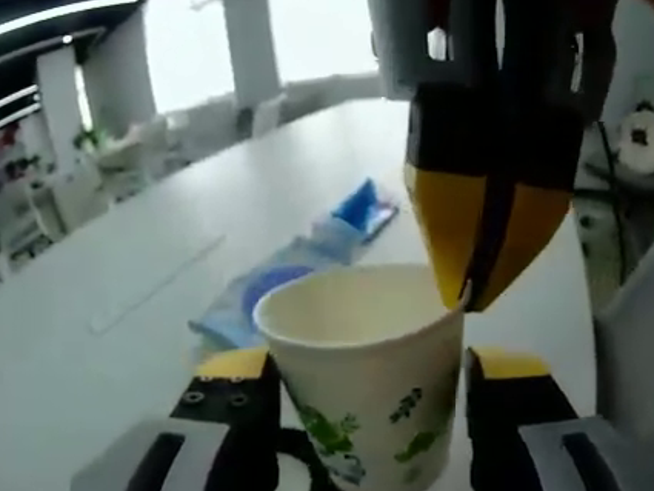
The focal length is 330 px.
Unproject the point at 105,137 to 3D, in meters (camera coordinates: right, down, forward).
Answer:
(-2.348, -1.017, 2.688)

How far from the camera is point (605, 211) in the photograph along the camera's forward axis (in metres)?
1.50

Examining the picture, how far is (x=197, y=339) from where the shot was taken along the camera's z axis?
358 millimetres

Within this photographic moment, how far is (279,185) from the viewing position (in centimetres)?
76.0

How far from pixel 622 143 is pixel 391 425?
6.230 feet

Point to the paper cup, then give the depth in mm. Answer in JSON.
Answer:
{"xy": [371, 382], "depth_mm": 76}

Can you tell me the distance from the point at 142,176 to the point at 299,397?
2819 mm

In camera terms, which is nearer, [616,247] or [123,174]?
[616,247]

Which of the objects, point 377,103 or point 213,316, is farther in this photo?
point 377,103

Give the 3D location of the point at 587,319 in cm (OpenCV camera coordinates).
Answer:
(26.7, 8.7, 25.7)

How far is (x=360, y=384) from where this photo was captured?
0.251 feet

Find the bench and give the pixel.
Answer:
[96,344]

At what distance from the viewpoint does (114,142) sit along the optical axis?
9.197 feet

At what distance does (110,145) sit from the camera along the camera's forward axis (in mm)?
2716

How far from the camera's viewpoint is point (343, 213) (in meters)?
0.50

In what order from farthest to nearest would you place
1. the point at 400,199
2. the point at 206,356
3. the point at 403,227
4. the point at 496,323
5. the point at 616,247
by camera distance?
the point at 616,247 → the point at 400,199 → the point at 403,227 → the point at 206,356 → the point at 496,323

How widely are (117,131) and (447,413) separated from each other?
615.7cm

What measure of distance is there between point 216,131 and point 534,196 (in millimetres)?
2669

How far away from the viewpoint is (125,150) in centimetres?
266.7
